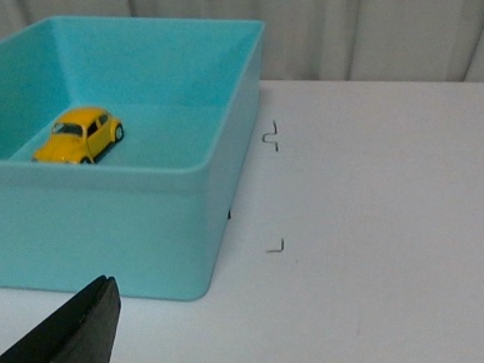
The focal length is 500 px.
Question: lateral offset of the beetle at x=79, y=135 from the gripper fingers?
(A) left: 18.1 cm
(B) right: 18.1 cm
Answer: (A) left: 18.1 cm

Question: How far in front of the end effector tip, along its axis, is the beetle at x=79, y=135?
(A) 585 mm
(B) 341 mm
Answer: (B) 341 mm

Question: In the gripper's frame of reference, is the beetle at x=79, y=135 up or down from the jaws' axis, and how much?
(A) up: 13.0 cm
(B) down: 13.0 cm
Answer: (B) down: 13.0 cm

